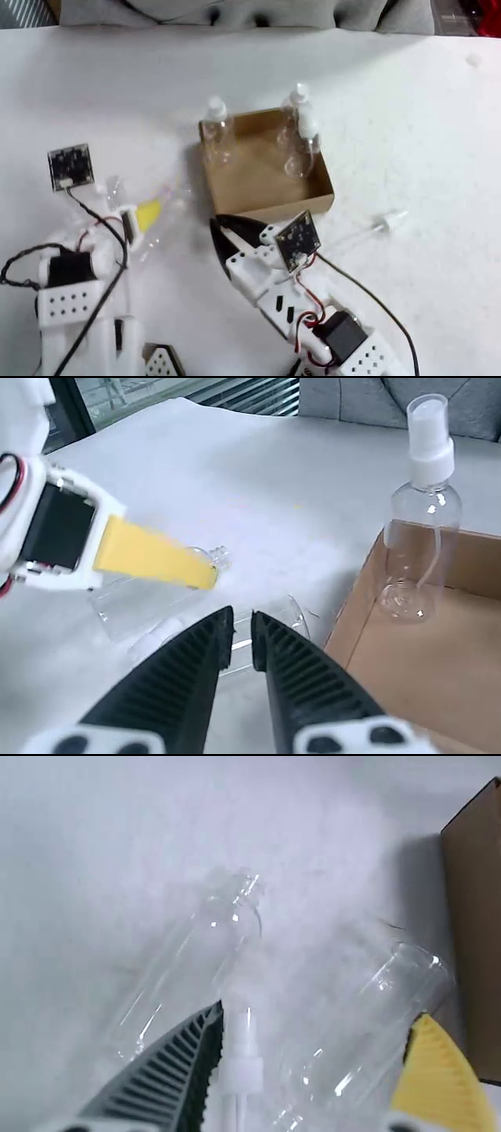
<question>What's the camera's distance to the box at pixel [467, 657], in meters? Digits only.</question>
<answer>0.240</answer>
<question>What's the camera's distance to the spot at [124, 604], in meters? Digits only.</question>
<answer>0.321</answer>
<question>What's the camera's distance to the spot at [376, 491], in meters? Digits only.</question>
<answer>0.396</answer>
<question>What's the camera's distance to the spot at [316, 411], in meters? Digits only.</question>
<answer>0.503</answer>
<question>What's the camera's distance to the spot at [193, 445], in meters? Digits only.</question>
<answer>0.549</answer>
